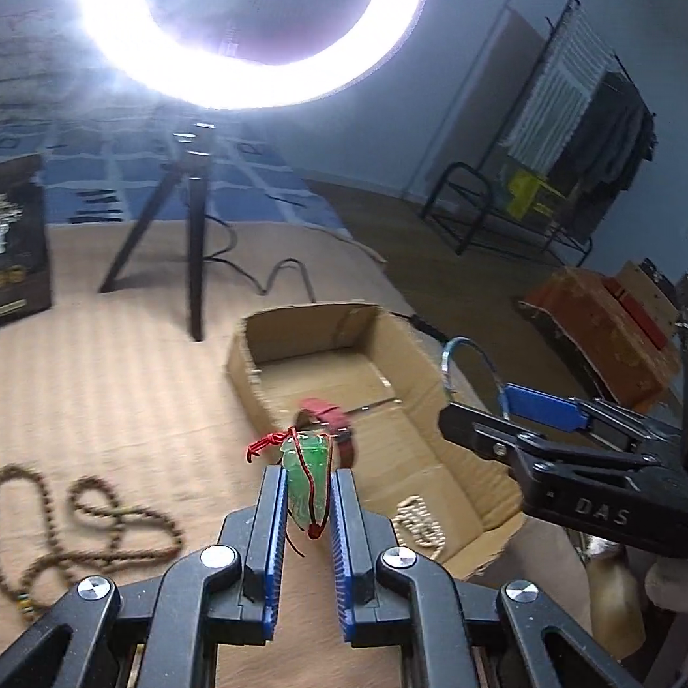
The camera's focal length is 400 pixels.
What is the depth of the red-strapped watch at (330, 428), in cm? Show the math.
Physical span ≈ 5.7 cm
Edges: (301, 400), (355, 452)
Span in the image = sqrt((355 - 301)^2 + (452 - 400)^2) = 75 px
Depth = focal length * physical span / span in the image = 400 * 5.7 / 75 = 30.4 cm
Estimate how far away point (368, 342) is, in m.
0.43
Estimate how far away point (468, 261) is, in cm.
173.5
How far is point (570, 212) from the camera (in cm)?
193.1
